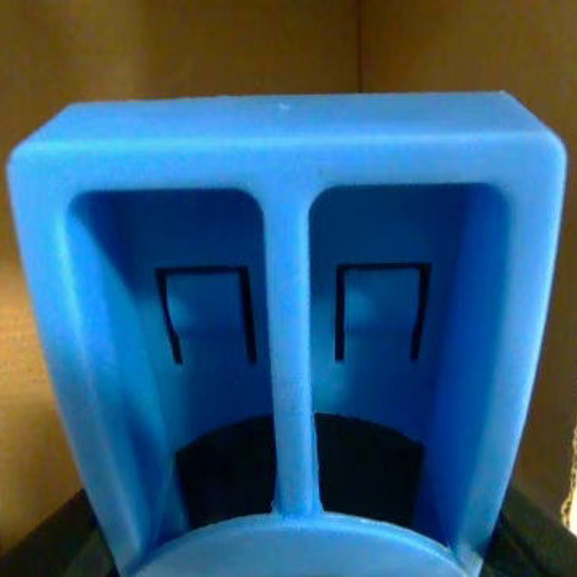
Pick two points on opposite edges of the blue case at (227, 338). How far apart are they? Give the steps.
Actual span ≈ 5.3 cm
Opposite edges: (42, 342), (540, 332)
Span in the image = sqrt((540 - 42)^2 + (342 - 332)^2) = 498 px
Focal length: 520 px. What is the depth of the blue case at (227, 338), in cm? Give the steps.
Distance from the camera = focal length * actual span / span in the image = 520 * 5.3 / 498 = 5.5 cm
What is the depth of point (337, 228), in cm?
6.1
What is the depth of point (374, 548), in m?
0.065
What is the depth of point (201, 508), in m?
0.075
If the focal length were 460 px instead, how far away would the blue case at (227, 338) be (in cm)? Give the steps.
Distance from the camera = focal length * actual span / span in the image = 460 * 5.3 / 498 = 4.9 cm
